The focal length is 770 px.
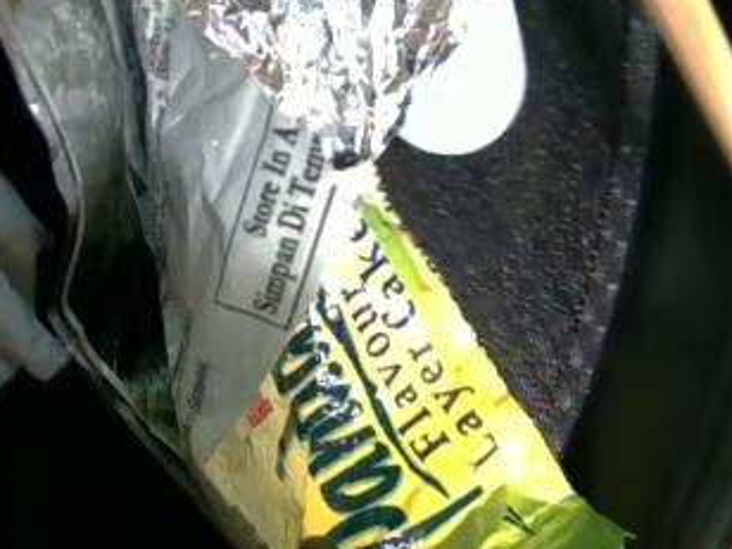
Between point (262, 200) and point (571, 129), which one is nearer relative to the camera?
point (262, 200)

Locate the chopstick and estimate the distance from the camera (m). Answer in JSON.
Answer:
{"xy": [718, 91], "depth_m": 0.104}

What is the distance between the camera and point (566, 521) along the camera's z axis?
10.3 cm

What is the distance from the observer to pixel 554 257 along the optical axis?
117 millimetres

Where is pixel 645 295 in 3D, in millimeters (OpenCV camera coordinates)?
(41, 3, 119)

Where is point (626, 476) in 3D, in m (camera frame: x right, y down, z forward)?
(0.036, 0.028, 0.111)

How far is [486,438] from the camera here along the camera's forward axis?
0.327 feet

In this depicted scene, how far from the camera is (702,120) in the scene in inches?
4.68

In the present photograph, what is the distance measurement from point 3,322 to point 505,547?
0.067 m

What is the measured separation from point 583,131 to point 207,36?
2.86 inches

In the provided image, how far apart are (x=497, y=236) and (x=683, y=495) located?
43mm

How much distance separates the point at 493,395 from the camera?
0.101 meters

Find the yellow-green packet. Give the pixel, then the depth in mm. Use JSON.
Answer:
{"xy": [433, 500], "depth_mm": 96}

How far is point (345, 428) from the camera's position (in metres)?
0.090

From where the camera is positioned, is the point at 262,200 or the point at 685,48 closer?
the point at 262,200

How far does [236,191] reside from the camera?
0.212ft

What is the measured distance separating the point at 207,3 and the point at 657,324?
0.084m

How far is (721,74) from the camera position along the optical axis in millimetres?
103

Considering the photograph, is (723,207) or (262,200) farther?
(723,207)
